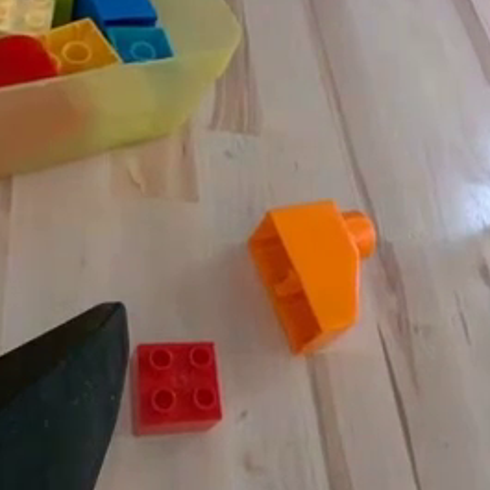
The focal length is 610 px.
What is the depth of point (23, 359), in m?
0.082
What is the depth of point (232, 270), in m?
0.292
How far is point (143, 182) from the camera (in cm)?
29.9
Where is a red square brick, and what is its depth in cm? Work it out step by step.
Position in the image: (176, 387)
Opposite edges: (174, 343), (178, 434)
Span in pixels = sqrt((178 - 174)^2 + (434 - 343)^2) = 91 px
True span ≈ 3.5 cm
Depth = focal length * true span / span in pixels = 610 * 3.5 / 91 = 23.5 cm
